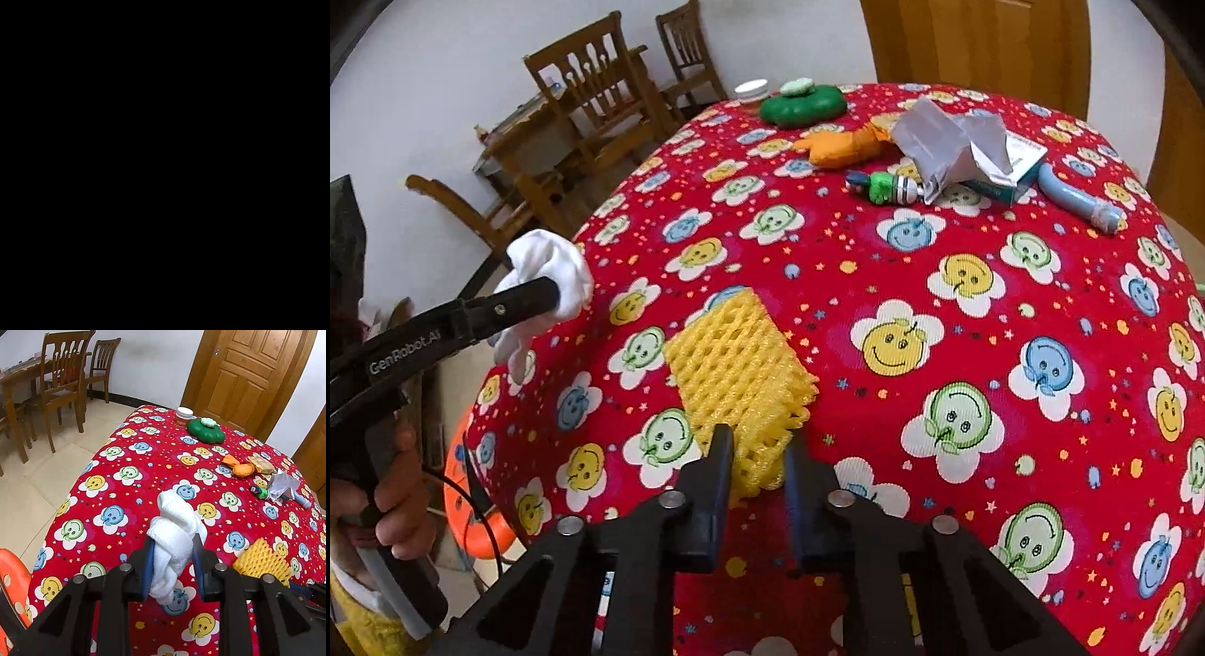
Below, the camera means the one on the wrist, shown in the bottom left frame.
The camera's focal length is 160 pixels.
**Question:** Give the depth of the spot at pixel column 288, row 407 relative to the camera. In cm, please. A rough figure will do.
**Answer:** Roughly 96 centimetres

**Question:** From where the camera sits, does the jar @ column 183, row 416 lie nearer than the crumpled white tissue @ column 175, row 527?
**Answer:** No

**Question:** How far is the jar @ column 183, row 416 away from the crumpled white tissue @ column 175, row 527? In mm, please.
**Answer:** Roughly 316 millimetres

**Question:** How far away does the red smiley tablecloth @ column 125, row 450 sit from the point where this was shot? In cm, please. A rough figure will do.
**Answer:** Roughly 26 centimetres

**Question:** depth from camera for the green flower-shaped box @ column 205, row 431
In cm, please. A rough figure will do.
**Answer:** Roughly 33 centimetres

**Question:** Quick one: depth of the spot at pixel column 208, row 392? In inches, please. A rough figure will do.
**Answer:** Roughly 57 inches

